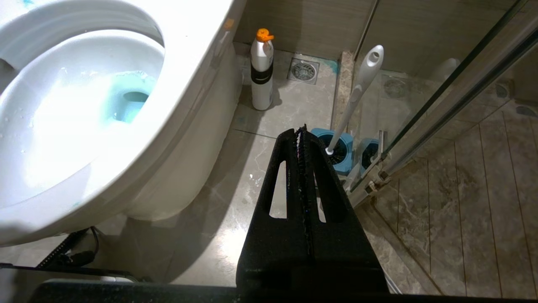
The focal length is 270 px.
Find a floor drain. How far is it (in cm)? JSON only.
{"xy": [304, 70], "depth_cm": 92.7}
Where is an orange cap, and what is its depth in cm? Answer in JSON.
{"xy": [263, 35], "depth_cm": 62.5}
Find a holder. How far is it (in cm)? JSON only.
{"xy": [336, 149], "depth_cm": 60.6}
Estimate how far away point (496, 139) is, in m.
0.826
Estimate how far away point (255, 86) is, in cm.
75.3
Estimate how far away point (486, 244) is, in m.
0.677
